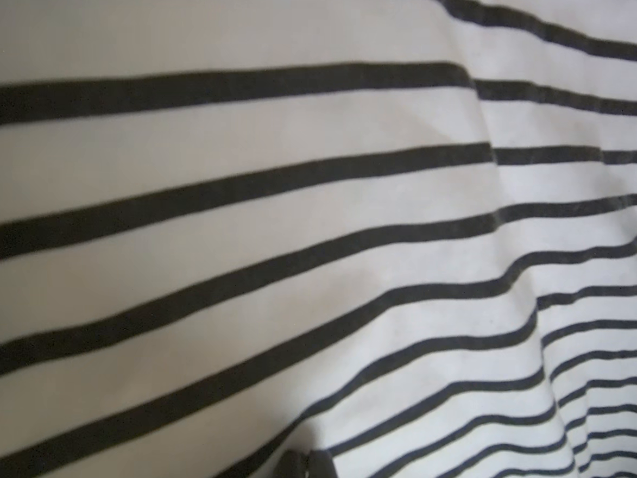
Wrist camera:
[request] Distance between point x=275, y=81 and point x=452, y=153 please
1) 35 millimetres 2) 50 millimetres
[reply] 2
[request] What's the distance from my viewpoint to point x=309, y=474?
1) 165 millimetres 2) 339 millimetres 3) 81 millimetres
[reply] 3
[request] am i right that point x=553, y=254 is further from camera than point x=452, y=153
1) No 2) Yes
[reply] 2
[request] How far would I have to move to get from point x=419, y=93 to point x=309, y=474 in a straight line?
1) 87 millimetres 2) 43 millimetres 3) 176 millimetres 4) 356 millimetres
[reply] 1
[request] Let me check the distance from point x=231, y=115 to point x=247, y=301.
1) 23 millimetres 2) 14 millimetres 3) 36 millimetres
[reply] 3
[request] How much distance separates the camera from point x=247, y=301?
1) 79 millimetres 2) 37 millimetres
[reply] 1
[request] How far away from the viewer does point x=275, y=81 sit?
1) 47 millimetres 2) 73 millimetres
[reply] 2
